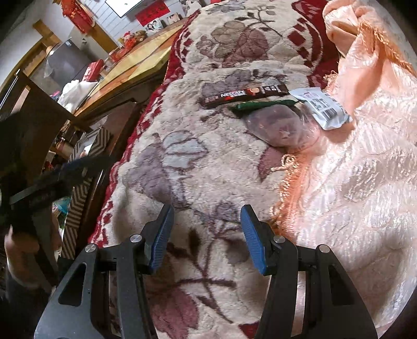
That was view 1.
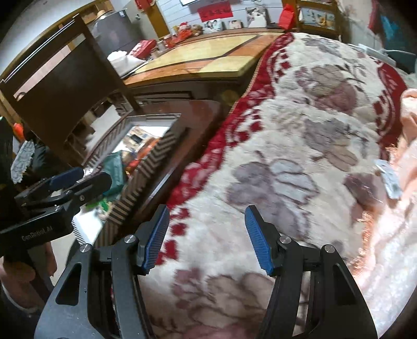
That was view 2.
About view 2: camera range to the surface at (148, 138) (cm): 33.0
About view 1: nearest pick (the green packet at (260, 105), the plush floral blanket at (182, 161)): green packet
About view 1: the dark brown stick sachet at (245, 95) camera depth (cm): 22.3
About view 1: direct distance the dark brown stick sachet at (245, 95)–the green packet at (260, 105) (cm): 6.5
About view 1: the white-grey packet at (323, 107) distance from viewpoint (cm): 14.3
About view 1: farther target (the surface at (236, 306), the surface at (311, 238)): surface at (236, 306)
